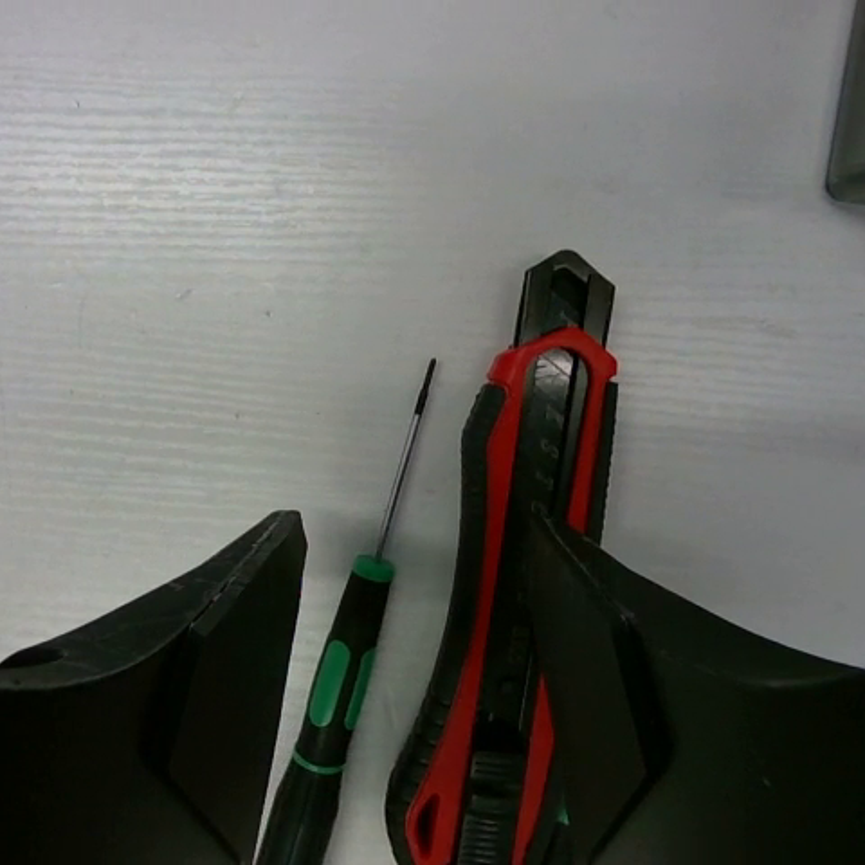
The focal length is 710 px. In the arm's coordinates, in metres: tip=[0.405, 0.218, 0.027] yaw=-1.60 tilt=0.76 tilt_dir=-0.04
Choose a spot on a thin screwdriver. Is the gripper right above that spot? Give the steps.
Thin screwdriver: at (332, 692)
Where the gripper would land: (412, 507)
Offset right in the picture ≈ -0.019 m
Offset up in the picture ≈ -0.043 m
Picture right, in the arm's axes = (cos(yaw), sin(yaw)) = (cos(-1.60), sin(-1.60)) = (-0.029, -1.000)
Picture up, in the arm's axes = (-sin(yaw), cos(yaw)) = (1.000, -0.029)
Move = offset right · picture right + offset up · picture up = -0.019 · (-0.029, -1.000) + (-0.043) · (1.000, -0.029) = (-0.042, 0.020) m
Goal = tip + move = (0.405, 0.218) + (-0.042, 0.020) = (0.363, 0.238) m
Distance to move = √((-0.042)² + 0.020²) = 0.047 m
Lined up (within 0.02 m)? 0.047 ≥ 0.02, so no
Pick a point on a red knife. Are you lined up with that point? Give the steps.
Red knife: at (512, 543)
Where the gripper would land: (412, 507)
Offset right in the picture ≈ 0.022 m
Offset up in the picture ≈ -0.005 m
Picture right, in the arm's axes = (cos(yaw), sin(yaw)) = (cos(-1.60), sin(-1.60)) = (-0.029, -1.000)
Picture up, in the arm's axes = (-sin(yaw), cos(yaw)) = (1.000, -0.029)
Move = offset right · picture right + offset up · picture up = 0.022 · (-0.029, -1.000) + (-0.005) · (1.000, -0.029) = (-0.006, -0.022) m
Goal = tip + move = (0.405, 0.218) + (-0.006, -0.022) = (0.399, 0.196) m
Distance to move = √((-0.006)² + (-0.022)²) = 0.023 m
Lined up (within 0.02 m)? 0.023 ≥ 0.02, so no
